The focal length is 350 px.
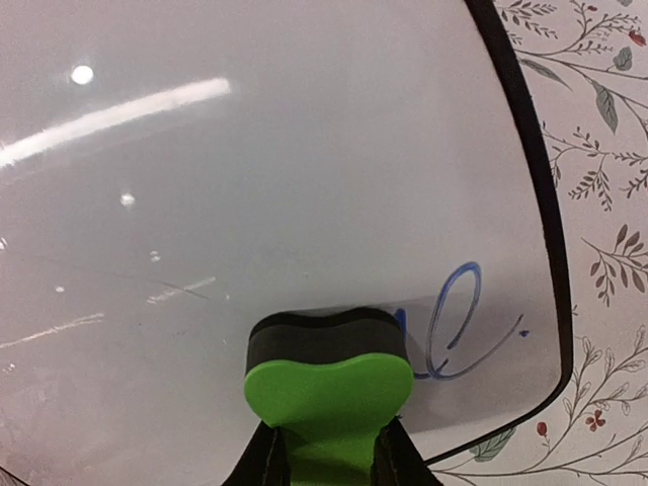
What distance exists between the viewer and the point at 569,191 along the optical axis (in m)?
0.159

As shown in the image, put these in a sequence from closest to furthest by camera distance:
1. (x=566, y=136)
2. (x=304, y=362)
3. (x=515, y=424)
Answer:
(x=304, y=362) < (x=515, y=424) < (x=566, y=136)

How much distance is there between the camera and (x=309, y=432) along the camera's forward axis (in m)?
0.076

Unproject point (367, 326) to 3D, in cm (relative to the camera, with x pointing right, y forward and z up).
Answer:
(1.0, 7.8, -2.0)

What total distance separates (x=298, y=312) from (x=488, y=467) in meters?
0.149

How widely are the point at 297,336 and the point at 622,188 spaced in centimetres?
19.9

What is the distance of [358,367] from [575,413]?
0.507ft

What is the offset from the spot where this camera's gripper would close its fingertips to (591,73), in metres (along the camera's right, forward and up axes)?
(0.177, 0.071, 0.165)

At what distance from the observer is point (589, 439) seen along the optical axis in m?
0.126

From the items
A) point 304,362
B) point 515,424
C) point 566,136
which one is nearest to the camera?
point 304,362

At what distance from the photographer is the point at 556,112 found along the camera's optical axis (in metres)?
0.169

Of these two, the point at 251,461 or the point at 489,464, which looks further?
the point at 489,464

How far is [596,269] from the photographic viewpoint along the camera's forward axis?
0.479 feet

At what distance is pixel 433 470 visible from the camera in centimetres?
15.1

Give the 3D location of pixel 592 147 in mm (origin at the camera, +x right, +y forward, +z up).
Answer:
(159, 158, 56)

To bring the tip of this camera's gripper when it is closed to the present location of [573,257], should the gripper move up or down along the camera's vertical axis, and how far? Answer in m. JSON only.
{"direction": "up", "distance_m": 0.044}

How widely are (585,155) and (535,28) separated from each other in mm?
104

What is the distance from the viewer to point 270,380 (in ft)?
0.230

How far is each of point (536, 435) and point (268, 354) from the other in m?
0.160

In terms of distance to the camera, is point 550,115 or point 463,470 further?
point 550,115

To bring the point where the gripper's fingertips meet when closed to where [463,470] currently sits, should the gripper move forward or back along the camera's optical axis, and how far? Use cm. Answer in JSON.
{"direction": "forward", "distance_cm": 5.3}

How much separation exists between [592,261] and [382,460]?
155 mm

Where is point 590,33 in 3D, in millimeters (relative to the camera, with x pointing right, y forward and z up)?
(193, 168, 152)

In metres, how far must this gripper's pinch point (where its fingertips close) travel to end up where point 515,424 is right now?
0.115

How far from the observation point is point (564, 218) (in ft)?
0.517

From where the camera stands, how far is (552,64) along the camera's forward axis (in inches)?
6.88

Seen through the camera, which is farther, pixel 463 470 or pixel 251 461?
pixel 463 470
